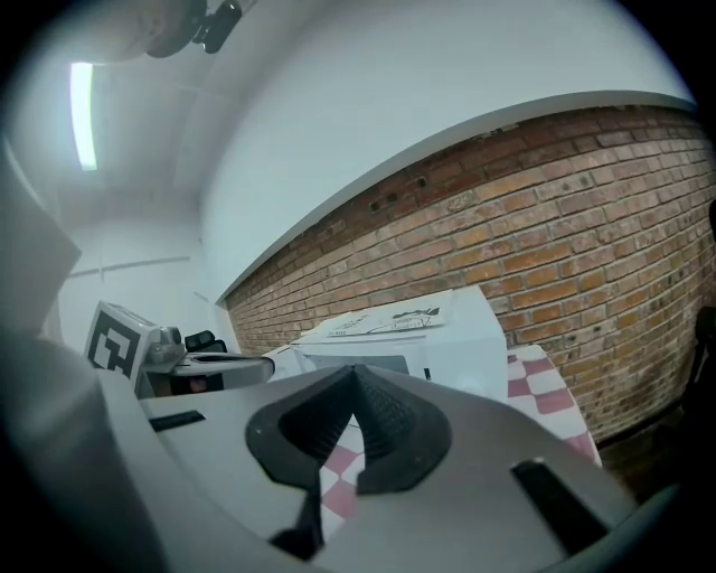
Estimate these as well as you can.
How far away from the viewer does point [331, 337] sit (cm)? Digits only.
34.4
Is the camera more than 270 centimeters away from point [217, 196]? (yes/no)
No.
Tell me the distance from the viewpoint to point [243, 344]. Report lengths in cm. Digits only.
177.3
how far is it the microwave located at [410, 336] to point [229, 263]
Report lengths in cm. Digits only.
152.4
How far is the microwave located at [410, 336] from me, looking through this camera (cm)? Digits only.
23.9
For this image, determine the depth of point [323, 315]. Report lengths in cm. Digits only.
86.5
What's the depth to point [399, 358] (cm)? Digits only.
25.7
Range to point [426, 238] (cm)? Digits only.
53.8
